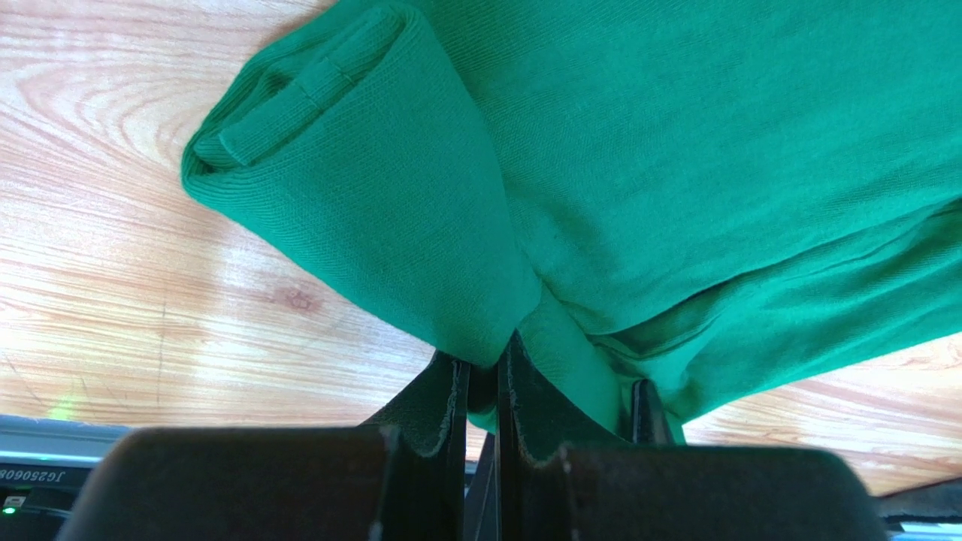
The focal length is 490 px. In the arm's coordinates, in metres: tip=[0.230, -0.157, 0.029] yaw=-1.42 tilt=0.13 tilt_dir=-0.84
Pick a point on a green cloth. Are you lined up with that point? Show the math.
Green cloth: at (639, 179)
Going straight down, the gripper lands at: (479, 282)
Gap right in the picture ≈ 0.044 m
Gap up in the picture ≈ 0.043 m
Picture right, in the arm's axes = (cos(yaw), sin(yaw)) = (cos(-1.42), sin(-1.42)) = (0.150, -0.989)
Picture up, in the arm's axes = (-sin(yaw), cos(yaw)) = (0.989, 0.150)
Move = gap right × picture right + gap up × picture up = 0.044 × (0.150, -0.989) + 0.043 × (0.989, 0.150) = (0.049, -0.037) m
Target = tip + move = (0.230, -0.157) + (0.049, -0.037) = (0.279, -0.194) m
Length of the move = √(0.049² + (-0.037)²) = 0.061 m
Lined up (within 0.02 m)? 0.061 ≥ 0.02, so no
